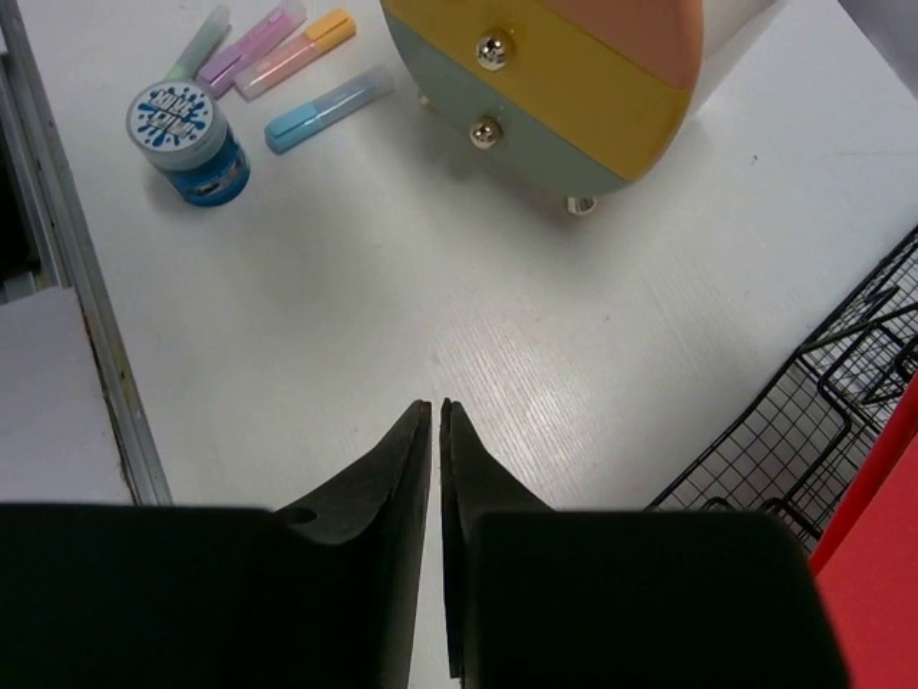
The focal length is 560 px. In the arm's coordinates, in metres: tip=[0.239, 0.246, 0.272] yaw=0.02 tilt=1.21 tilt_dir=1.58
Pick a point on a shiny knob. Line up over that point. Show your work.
Shiny knob: pixel (495, 46)
Spot straight below the gripper: (438, 493)
Error right in the image ≈ 0.028 m
Error up in the image ≈ 0.241 m
Image right, in the arm's axes = (cos(yaw), sin(yaw)) = (cos(0.02), sin(0.02)) = (1.000, 0.020)
Image up, in the arm's axes = (-sin(yaw), cos(yaw)) = (-0.020, 1.000)
Move = error right × image right + error up × image up = 0.028 × (1.000, 0.020) + 0.241 × (-0.020, 1.000) = (0.023, 0.242) m
Target = tip + move = (0.239, 0.246) + (0.023, 0.242) = (0.262, 0.488) m
Distance to move = √(0.023² + 0.242²) = 0.243 m
Lined up before the move (within 0.02 m)? 0.243 ≥ 0.02, so no
